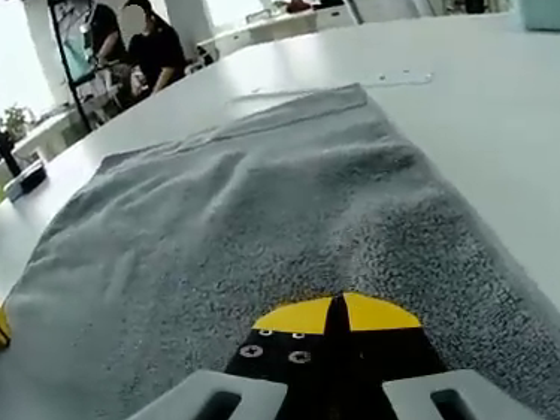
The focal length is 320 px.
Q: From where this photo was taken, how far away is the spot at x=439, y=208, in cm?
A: 14.2 cm
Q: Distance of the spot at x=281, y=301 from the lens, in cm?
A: 13.4 cm
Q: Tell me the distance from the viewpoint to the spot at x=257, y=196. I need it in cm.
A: 20.2 cm
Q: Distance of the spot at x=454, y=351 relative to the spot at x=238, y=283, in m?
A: 0.100 m
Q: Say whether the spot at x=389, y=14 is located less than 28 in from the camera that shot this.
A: no
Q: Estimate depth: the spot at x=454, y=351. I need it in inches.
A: 3.5 in
